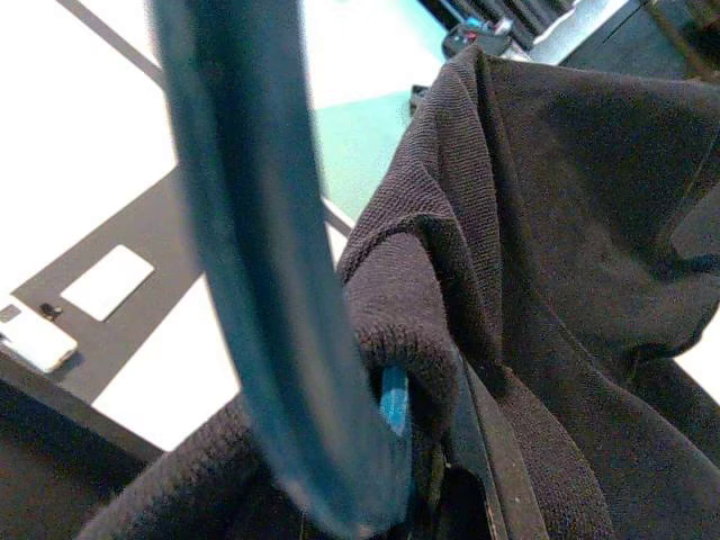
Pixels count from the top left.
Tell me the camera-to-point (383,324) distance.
Somewhere near 2.6in.
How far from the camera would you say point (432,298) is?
Maybe 2.9in.
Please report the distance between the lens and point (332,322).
I'd say 2.6in.
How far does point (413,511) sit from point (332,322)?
About 1.2in apart.
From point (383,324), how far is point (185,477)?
Looks like 1.4in.
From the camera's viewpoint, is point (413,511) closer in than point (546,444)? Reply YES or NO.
YES
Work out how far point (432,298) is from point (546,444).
Approximately 2.0in.
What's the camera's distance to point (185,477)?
About 2.5in from the camera.
